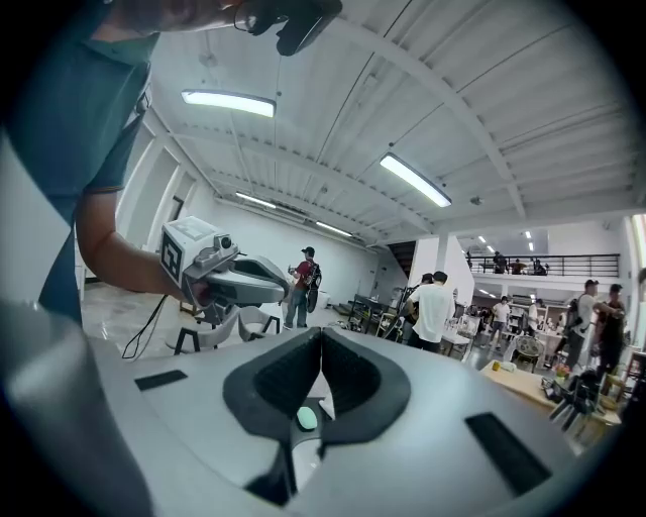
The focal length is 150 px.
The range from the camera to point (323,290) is 5.07 m.
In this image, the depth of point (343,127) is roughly 1.45 m.
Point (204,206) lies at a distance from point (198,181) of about 0.89 m.
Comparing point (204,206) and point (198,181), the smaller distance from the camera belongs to point (198,181).
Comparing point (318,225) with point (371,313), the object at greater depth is point (318,225).
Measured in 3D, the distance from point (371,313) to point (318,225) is 3.10 m.
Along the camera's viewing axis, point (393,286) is 4.55 m out.
